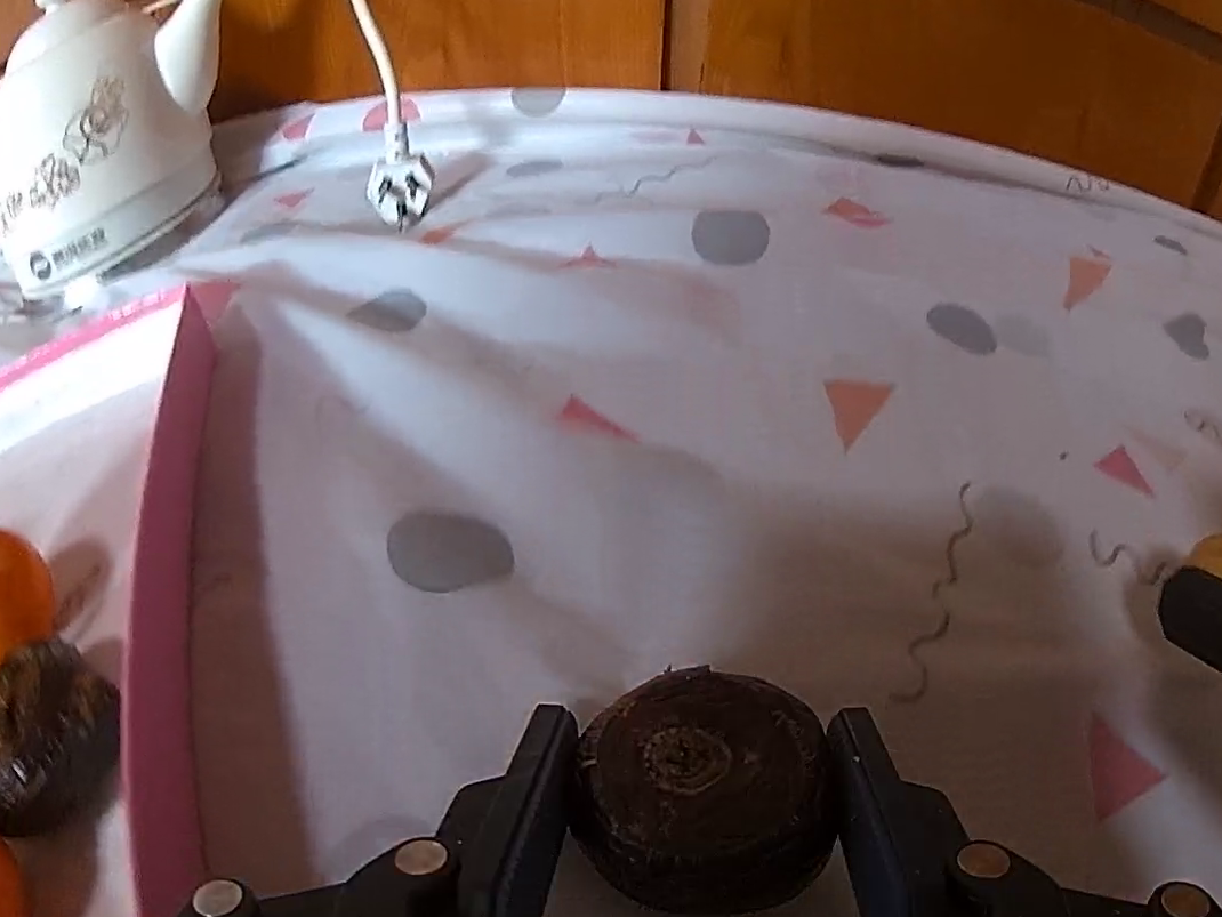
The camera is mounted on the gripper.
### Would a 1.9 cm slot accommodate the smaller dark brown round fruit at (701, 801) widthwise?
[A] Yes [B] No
B

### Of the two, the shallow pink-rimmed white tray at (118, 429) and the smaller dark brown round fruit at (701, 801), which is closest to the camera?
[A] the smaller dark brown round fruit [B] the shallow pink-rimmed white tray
A

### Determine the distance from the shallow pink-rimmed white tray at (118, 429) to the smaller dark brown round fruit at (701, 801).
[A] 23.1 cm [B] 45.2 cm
A

